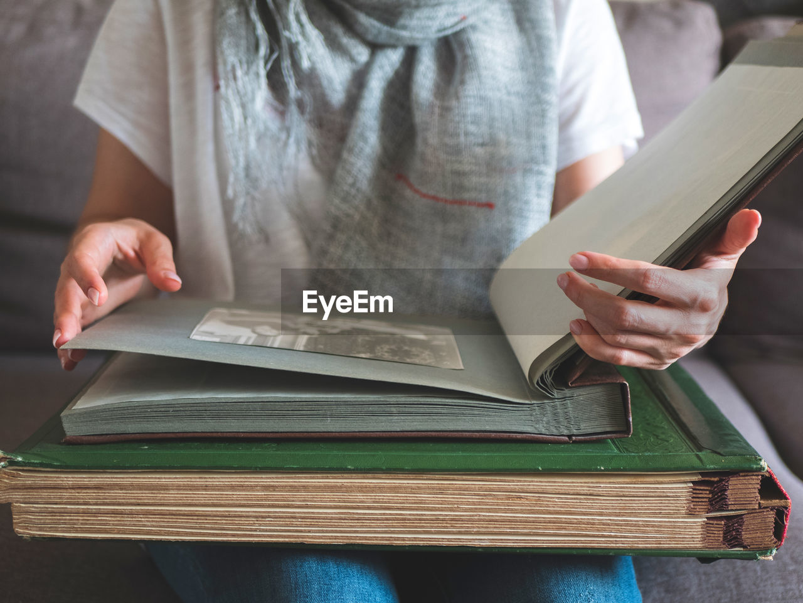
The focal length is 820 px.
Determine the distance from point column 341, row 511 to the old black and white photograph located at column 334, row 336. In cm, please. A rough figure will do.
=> 9 centimeters.
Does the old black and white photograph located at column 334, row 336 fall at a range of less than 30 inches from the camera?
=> Yes.
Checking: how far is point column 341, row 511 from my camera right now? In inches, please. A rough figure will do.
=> 15 inches.
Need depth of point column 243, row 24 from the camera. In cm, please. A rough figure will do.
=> 56 centimeters.
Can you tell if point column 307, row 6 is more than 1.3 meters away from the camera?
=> No.
